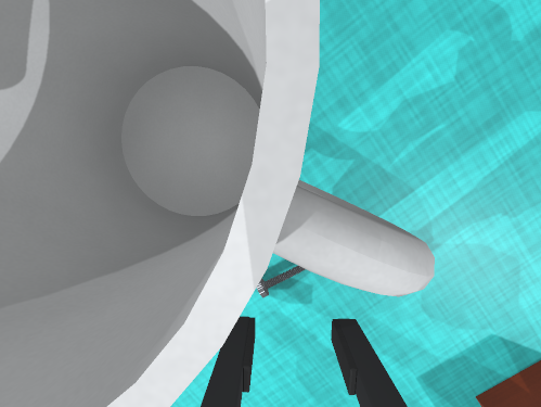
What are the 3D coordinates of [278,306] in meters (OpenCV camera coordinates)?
(0.004, 0.053, 0.134)

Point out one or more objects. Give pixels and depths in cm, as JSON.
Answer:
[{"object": "bolt", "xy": [277, 279], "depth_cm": 12.5}, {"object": "mug", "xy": [136, 180], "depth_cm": 12.0}]

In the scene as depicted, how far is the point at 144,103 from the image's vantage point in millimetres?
114

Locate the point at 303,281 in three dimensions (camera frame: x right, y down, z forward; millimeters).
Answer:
(17, 40, 132)

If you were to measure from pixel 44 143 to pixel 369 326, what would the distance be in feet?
0.511

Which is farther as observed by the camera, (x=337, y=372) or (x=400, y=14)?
(x=337, y=372)

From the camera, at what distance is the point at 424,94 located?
0.389 ft

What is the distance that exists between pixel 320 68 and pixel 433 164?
69 mm

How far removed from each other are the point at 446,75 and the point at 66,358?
0.155m

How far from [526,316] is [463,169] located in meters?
0.087

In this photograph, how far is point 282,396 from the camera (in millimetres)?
143

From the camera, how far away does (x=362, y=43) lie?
115mm

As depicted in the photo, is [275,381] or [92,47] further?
[275,381]

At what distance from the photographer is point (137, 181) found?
0.393ft

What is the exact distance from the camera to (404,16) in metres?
0.114

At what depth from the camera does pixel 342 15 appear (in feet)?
0.372

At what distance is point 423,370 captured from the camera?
141 millimetres
